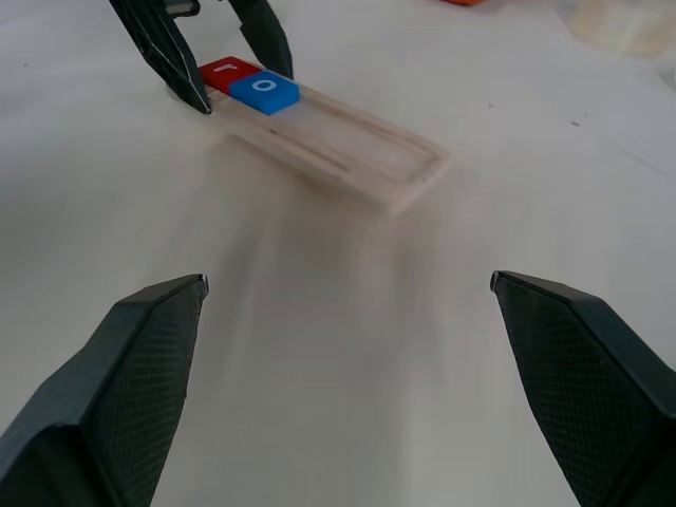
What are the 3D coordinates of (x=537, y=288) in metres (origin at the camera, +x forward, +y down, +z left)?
(0.084, 0.007, -0.041)

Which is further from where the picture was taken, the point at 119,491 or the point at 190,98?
the point at 190,98

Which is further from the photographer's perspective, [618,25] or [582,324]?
[618,25]

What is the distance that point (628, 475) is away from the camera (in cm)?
6.0

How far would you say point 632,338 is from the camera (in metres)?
0.07

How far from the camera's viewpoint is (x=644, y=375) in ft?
0.20

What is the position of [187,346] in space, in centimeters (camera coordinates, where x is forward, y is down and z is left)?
(9.0, 2.0, 3.1)

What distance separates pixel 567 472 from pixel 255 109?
0.22 m

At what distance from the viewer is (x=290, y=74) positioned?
0.27 meters

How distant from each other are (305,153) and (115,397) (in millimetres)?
197

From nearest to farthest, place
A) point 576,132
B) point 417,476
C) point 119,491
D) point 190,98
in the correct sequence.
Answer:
1. point 119,491
2. point 417,476
3. point 190,98
4. point 576,132

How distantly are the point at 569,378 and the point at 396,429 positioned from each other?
9.7 centimetres

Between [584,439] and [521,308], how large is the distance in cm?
2.9

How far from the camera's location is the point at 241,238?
0.22 metres

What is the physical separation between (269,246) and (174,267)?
0.159 ft

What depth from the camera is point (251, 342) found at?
0.18 meters

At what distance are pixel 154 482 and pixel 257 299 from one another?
4.95 inches

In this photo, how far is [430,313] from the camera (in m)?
0.19

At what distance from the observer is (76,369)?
0.06 m

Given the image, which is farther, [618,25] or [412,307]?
[618,25]

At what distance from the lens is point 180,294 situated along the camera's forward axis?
8.7cm

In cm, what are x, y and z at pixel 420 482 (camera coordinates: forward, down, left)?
(14.2, 7.8, -3.0)

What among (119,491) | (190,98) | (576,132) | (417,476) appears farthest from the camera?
(576,132)
